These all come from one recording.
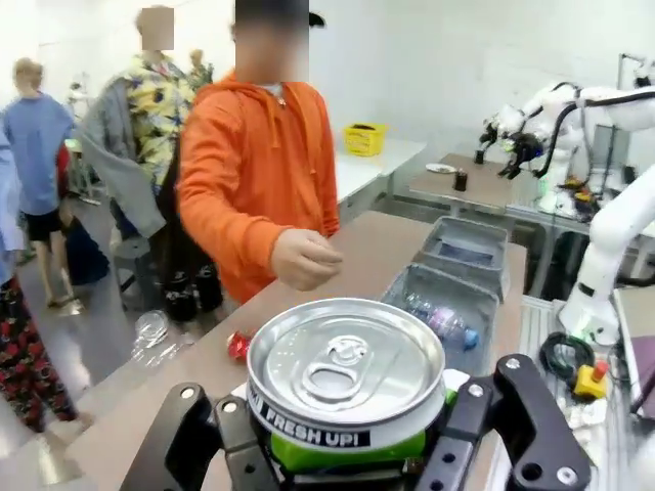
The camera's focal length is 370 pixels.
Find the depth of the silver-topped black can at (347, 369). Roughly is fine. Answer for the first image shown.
0.1 meters
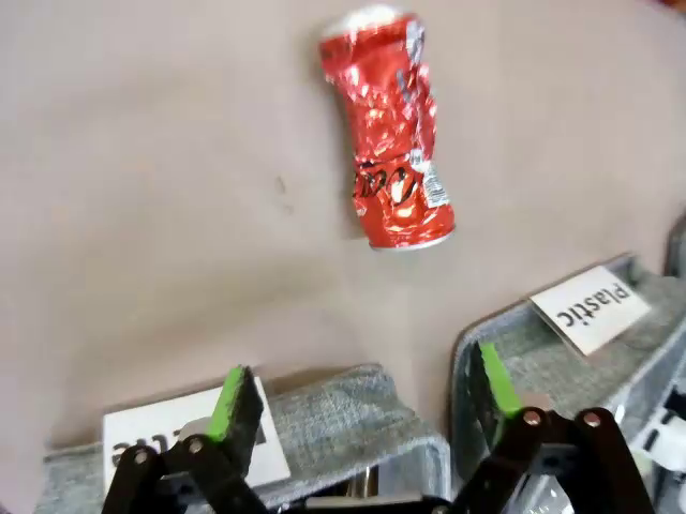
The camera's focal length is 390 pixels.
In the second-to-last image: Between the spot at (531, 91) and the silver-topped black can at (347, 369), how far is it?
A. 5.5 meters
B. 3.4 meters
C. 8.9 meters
B
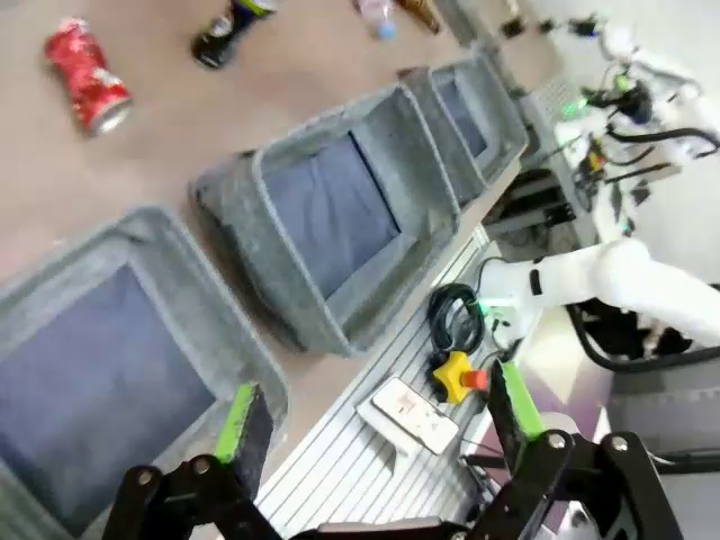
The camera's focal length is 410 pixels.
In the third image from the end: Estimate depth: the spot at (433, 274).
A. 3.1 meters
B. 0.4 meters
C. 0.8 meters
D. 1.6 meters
C
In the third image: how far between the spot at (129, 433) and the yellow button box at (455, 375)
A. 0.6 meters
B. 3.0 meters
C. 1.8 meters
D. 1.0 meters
A
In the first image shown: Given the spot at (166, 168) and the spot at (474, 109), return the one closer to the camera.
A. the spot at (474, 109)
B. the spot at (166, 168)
B
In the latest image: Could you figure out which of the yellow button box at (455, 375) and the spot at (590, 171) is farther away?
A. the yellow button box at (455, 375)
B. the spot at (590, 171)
B
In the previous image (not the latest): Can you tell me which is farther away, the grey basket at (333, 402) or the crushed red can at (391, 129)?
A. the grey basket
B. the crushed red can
A
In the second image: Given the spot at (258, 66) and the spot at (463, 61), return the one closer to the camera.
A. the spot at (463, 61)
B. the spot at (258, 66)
B
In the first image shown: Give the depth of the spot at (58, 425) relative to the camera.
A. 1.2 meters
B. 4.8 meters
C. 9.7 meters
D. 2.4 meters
A
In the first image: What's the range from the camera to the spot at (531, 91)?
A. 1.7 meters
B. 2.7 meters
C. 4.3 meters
B
